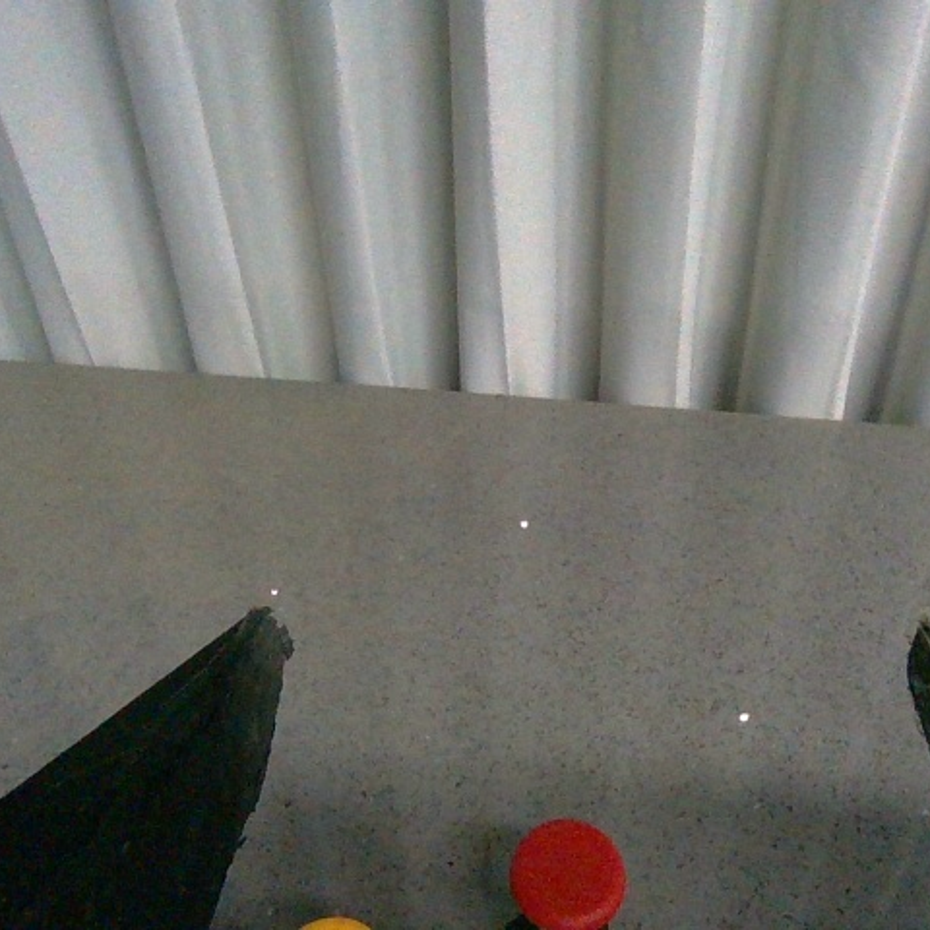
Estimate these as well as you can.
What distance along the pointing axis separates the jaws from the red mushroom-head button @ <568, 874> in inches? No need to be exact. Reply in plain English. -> Moving straight along its axis, the tool tip reaches the level of the red mushroom-head button @ <568, 874> after 3 inches.
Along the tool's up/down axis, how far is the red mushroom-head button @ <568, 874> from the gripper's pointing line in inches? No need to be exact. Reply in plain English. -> Aligning the fingers with the red mushroom-head button @ <568, 874>, as seen in the wrist camera, takes a vertical move of 6 inches down.
